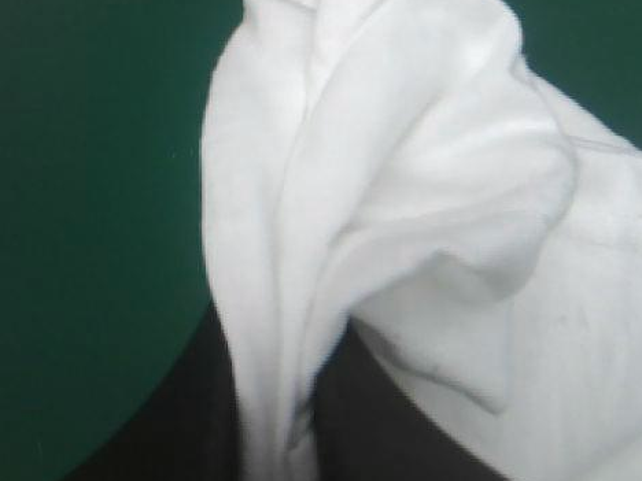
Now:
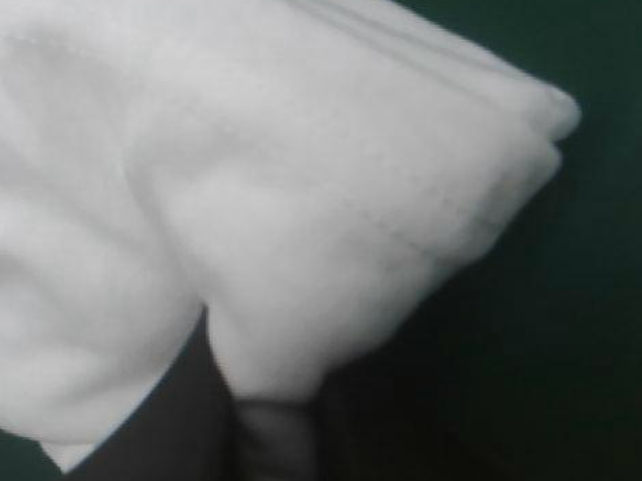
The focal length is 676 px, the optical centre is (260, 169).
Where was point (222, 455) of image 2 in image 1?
on the gripper
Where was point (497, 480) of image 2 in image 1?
on the gripper
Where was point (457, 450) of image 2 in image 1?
on the gripper
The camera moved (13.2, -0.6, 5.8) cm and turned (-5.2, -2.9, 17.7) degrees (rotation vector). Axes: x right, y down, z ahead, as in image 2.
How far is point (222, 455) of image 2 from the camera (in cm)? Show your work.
In image 1: it moves with the camera, so can't triangulate
Depth by eye ≈ 7.5 cm
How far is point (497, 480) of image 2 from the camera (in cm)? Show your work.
In image 1: it moves with the camera, so can't triangulate
Depth by eye ≈ 6.7 cm
